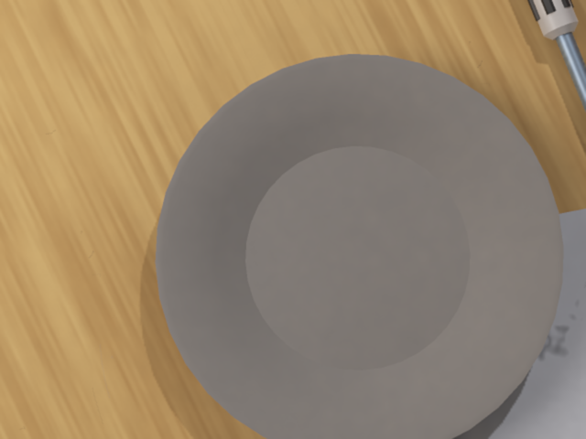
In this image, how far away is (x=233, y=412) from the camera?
2.010 ft

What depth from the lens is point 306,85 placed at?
628 millimetres

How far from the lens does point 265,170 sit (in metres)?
0.64

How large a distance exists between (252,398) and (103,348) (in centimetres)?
7.0

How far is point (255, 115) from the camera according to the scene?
628 millimetres

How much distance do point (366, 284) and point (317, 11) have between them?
0.12 m

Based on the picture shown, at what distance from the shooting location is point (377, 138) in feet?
2.09

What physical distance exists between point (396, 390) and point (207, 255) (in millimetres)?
99

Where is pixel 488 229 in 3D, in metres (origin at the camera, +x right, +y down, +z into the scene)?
(0.084, 0.004, 0.632)

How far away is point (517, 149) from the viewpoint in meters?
0.62

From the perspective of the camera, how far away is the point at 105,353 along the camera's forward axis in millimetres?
636

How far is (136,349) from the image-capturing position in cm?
63.6

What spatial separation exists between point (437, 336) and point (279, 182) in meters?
0.10

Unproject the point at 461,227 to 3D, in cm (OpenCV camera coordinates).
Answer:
(7.3, 0.3, 63.6)
